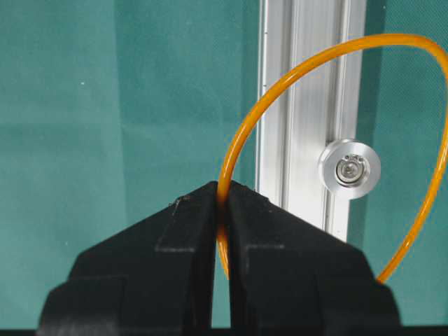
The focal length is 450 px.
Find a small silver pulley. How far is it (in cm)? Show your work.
Location: (348, 164)
Opposite edges: (318, 169), (380, 169)
Size in the image = 380 - 318 = 62 px
Physical size ~ 3.3 cm
Depth = focal length * physical size / size in the image = 450 * 3.3 / 62 = 24.0 cm
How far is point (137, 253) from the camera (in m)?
0.083
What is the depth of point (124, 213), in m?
0.323
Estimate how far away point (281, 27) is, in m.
0.266
